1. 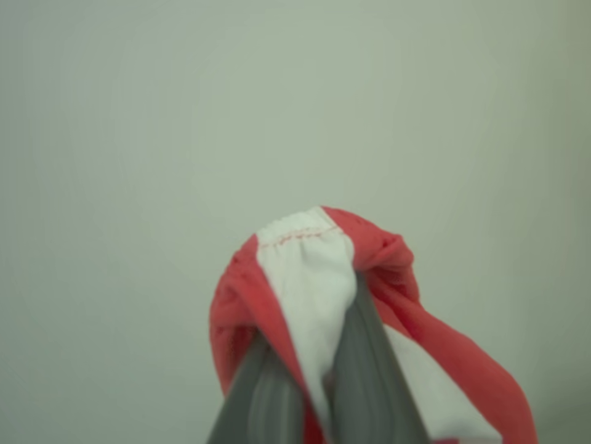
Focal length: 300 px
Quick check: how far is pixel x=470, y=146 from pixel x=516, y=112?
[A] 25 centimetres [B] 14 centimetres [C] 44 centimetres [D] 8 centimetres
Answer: B
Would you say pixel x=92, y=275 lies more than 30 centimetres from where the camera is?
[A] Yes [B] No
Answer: A
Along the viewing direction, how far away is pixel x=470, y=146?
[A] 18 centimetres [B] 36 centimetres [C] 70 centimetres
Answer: C
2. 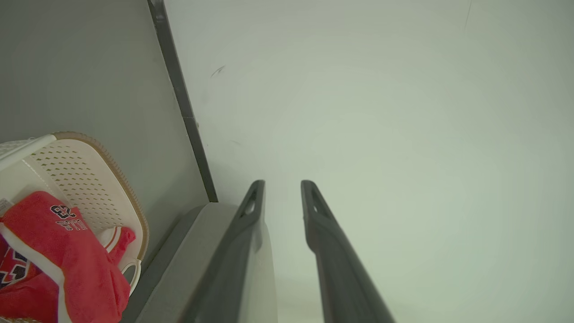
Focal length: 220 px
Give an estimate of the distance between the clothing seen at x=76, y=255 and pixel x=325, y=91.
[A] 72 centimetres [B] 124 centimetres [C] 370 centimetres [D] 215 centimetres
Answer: A
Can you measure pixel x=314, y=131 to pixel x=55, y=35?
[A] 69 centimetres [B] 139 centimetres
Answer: A
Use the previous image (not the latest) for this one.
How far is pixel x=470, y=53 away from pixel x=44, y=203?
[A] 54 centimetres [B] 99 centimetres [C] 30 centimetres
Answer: B
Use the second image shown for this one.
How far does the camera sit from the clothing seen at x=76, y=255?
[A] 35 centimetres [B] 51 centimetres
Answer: A
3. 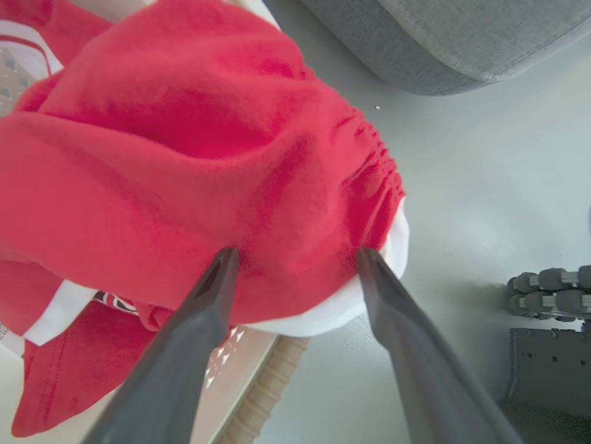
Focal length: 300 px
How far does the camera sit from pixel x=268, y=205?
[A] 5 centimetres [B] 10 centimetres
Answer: B
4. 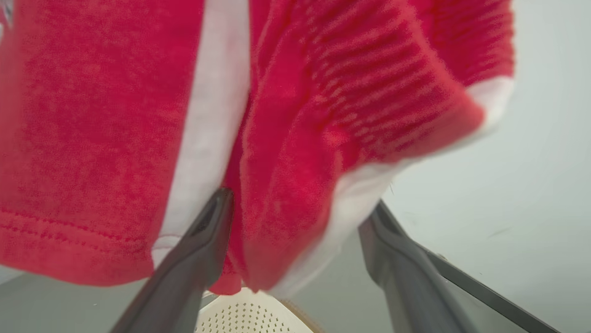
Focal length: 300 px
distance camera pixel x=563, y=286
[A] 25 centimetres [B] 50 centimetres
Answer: B
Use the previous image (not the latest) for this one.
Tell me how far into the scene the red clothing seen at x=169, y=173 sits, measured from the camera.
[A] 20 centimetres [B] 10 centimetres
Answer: B
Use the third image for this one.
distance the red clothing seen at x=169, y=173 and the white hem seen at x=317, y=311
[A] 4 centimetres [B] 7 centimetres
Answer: B
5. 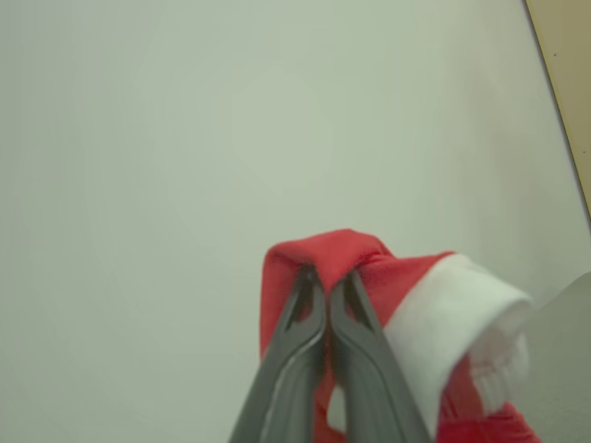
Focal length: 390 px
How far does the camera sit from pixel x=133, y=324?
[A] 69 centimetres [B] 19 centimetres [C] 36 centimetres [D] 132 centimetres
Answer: A
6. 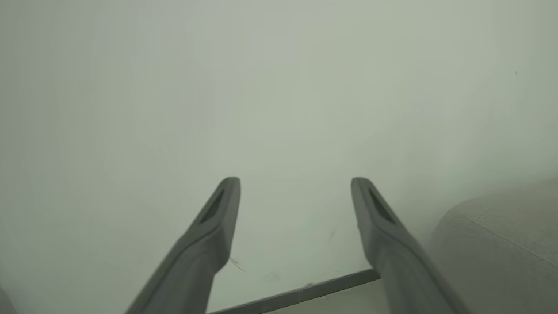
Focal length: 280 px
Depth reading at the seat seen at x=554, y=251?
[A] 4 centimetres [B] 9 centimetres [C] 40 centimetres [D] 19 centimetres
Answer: C
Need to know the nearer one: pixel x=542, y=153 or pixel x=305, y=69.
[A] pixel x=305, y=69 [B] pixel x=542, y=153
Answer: A
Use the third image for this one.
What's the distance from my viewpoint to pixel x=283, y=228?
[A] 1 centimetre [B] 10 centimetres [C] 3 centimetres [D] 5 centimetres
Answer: B
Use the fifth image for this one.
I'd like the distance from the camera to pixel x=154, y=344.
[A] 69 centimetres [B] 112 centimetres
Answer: A
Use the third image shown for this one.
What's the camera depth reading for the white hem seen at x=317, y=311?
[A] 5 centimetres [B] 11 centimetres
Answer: B
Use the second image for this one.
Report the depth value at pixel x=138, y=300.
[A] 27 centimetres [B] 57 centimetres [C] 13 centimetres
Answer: B
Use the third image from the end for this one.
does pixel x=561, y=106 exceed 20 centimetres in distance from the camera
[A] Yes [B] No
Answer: A
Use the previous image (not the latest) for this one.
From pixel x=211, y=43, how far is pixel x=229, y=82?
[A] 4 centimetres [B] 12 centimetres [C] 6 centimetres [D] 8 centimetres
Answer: D
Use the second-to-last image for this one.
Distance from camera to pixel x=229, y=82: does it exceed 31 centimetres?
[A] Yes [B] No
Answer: A
